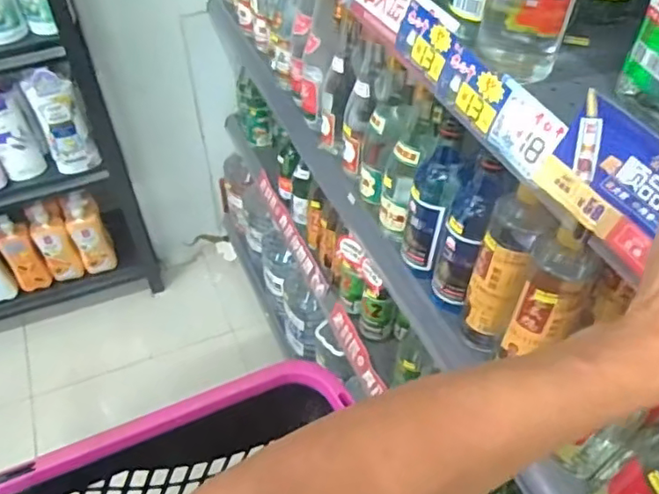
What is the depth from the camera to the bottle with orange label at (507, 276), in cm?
66.2
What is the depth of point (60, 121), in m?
1.364
